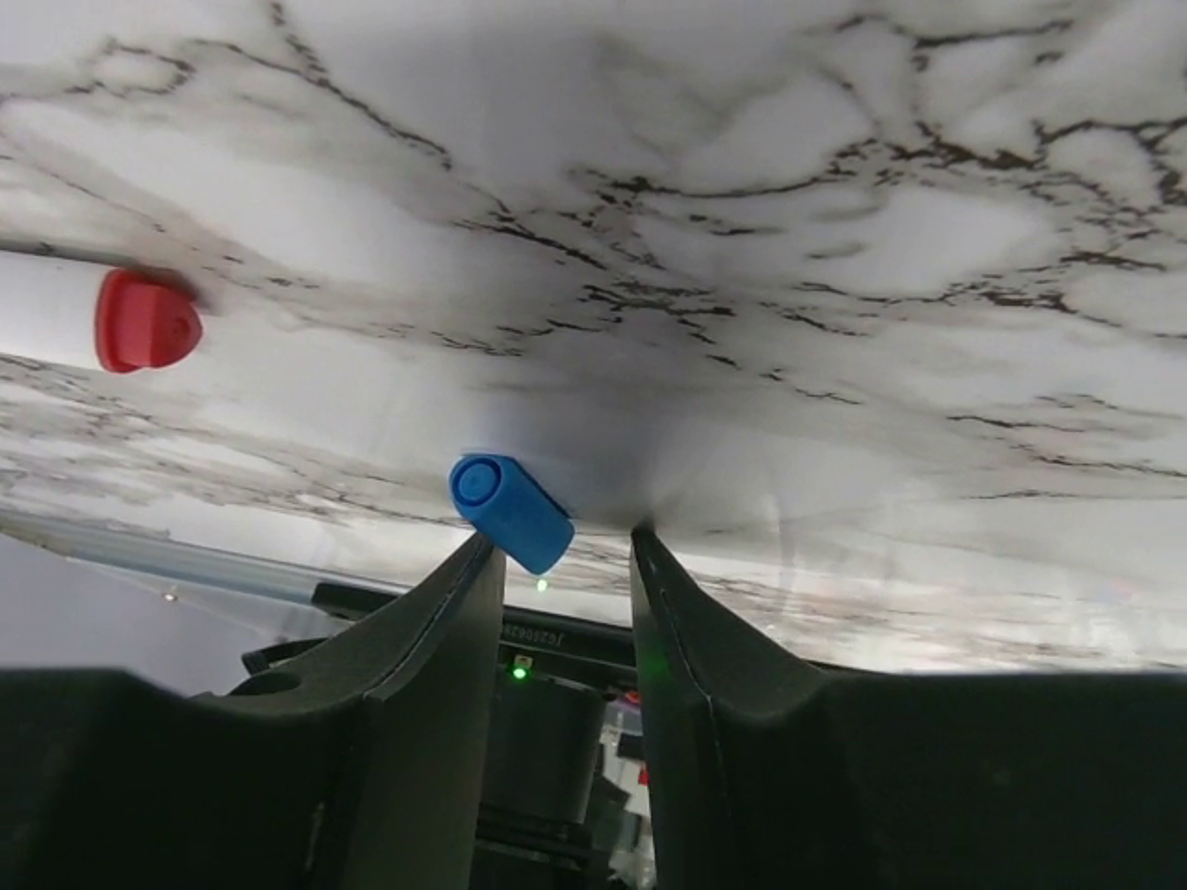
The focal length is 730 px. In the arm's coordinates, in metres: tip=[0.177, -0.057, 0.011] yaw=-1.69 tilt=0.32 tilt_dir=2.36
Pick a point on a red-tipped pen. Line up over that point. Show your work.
Red-tipped pen: pixel (93, 312)
Where the gripper would land: (567, 545)
Offset right in the image ≈ -0.056 m
Offset up in the image ≈ 0.071 m
Image right, in the arm's axes = (cos(yaw), sin(yaw)) = (cos(-1.69), sin(-1.69)) = (-0.119, -0.993)
Image up, in the arm's axes = (-sin(yaw), cos(yaw)) = (0.993, -0.119)
Move = offset right · image right + offset up · image up = -0.056 · (-0.119, -0.993) + 0.071 · (0.993, -0.119) = (0.077, 0.047) m
New position = tip + move = (0.177, -0.057) + (0.077, 0.047) = (0.254, -0.010) m
Distance to move = √(0.077² + 0.047²) = 0.090 m
Lined up to begin with (within 0.02 m)? 0.090 ≥ 0.02, so no
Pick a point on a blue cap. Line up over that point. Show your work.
Blue cap: pixel (510, 514)
Where the gripper would land: (567, 545)
Offset right in the image ≈ -0.009 m
Offset up in the image ≈ 0.024 m
Image right, in the arm's axes = (cos(yaw), sin(yaw)) = (cos(-1.69), sin(-1.69)) = (-0.119, -0.993)
Image up, in the arm's axes = (-sin(yaw), cos(yaw)) = (0.993, -0.119)
Move = offset right · image right + offset up · image up = -0.009 · (-0.119, -0.993) + 0.024 · (0.993, -0.119) = (0.025, 0.006) m
New position = tip + move = (0.177, -0.057) + (0.025, 0.006) = (0.202, -0.051) m
Distance to move = √(0.025² + 0.006²) = 0.026 m
Lined up to begin with (within 0.02 m)? 0.026 ≥ 0.02, so no
